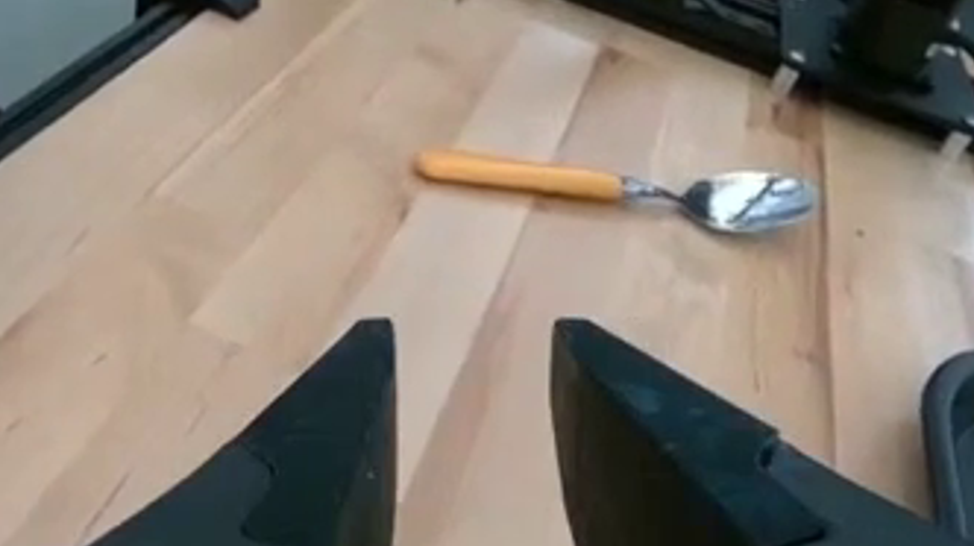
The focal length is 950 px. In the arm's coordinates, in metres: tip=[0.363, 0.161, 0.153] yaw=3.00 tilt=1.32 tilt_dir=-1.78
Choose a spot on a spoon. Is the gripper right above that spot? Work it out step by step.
Spoon: at (623, 186)
Where the gripper would land: below the image
Offset right in the image: about 0.136 m
Offset up in the image: about 0.286 m
Image right, in the arm's axes = (cos(yaw), sin(yaw)) = (cos(3.00), sin(3.00)) = (-0.990, 0.141)
Image up, in the arm's axes = (-sin(yaw), cos(yaw)) = (-0.141, -0.990)
Move = offset right * image right + offset up * image up = 0.136 * (-0.990, 0.141) + 0.286 * (-0.141, -0.990) = (-0.175, -0.264) m
New position = tip + move = (0.363, 0.161) + (-0.175, -0.264) = (0.188, -0.103) m
Distance to move = sqrt((-0.175)^2 + (-0.264)^2) = 0.317 m
Lined up (within 0.02 m)? 0.317 >= 0.02, so no
